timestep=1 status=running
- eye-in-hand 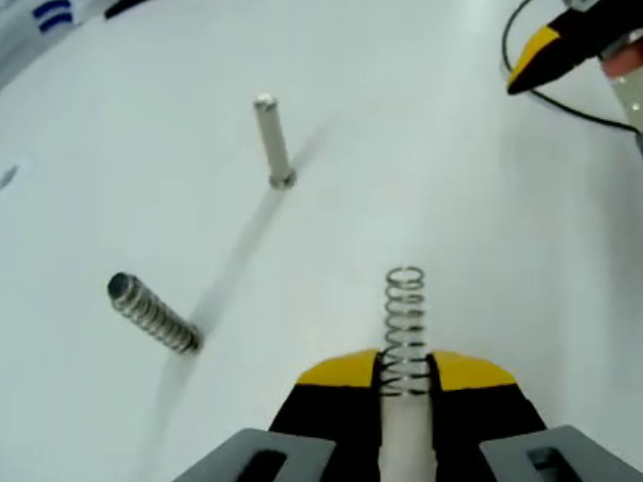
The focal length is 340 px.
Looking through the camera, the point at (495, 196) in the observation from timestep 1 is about 17.9 centimeters away.
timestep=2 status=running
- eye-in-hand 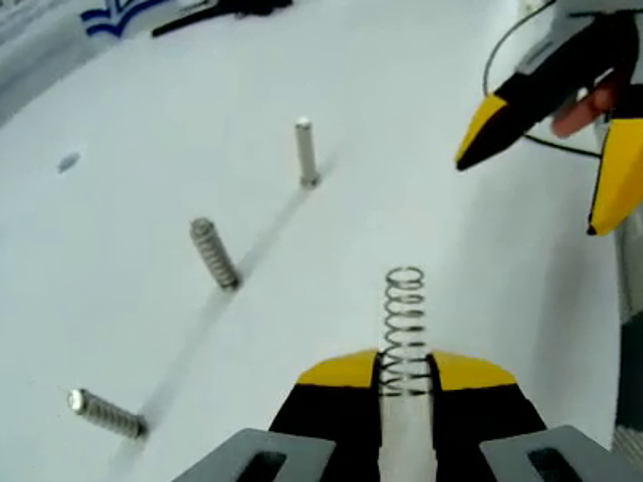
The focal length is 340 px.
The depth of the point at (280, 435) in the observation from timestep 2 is 6.6 centimeters.
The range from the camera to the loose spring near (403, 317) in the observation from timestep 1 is 14.8 centimeters.
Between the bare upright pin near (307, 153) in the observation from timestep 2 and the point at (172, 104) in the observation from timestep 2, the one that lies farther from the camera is the point at (172, 104) in the observation from timestep 2.
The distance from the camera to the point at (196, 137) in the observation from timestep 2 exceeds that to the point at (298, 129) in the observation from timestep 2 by 10.9 centimeters.
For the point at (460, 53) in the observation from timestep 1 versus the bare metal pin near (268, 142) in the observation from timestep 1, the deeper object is the point at (460, 53) in the observation from timestep 1.
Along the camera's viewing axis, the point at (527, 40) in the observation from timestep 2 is 52.5 centimeters out.
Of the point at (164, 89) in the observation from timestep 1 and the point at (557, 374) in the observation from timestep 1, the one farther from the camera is the point at (164, 89) in the observation from timestep 1.
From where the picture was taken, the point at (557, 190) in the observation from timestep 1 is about 17.6 centimeters away.
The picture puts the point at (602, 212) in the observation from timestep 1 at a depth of 16.1 centimeters.
